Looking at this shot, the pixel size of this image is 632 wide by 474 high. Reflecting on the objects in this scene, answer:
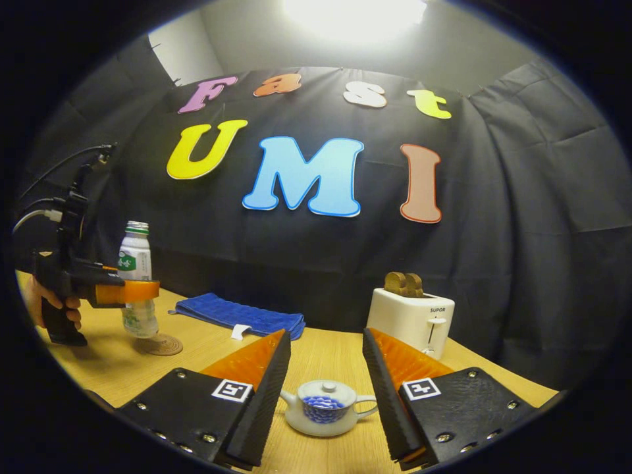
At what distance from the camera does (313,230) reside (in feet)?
1.921

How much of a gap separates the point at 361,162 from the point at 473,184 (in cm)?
42.6

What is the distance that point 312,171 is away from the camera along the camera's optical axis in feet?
1.984

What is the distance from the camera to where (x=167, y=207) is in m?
0.602

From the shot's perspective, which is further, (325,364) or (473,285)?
(473,285)

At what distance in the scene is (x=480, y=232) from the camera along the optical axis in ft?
1.773

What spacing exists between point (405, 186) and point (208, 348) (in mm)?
702

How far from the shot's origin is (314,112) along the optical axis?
65.9 centimetres

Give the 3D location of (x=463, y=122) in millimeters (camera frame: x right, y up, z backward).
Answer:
(643, 584, -616)

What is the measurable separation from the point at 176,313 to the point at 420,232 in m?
0.751

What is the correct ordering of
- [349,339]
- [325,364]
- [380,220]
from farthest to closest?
1. [380,220]
2. [349,339]
3. [325,364]

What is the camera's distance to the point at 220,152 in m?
0.616

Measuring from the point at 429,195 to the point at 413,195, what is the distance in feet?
0.199

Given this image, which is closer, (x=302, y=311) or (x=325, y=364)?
(x=325, y=364)

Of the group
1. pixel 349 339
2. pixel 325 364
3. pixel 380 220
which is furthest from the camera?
pixel 380 220

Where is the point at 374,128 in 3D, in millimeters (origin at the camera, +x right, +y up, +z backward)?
(203, 439, -633)

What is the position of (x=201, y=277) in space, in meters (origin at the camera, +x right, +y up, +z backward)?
(-0.381, -0.148, -0.607)

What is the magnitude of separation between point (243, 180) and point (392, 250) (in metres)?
0.513

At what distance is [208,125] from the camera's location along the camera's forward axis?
0.654 meters

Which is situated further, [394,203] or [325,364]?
[394,203]

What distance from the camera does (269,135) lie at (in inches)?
25.29

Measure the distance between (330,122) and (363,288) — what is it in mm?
637

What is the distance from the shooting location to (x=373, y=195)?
58.7 centimetres
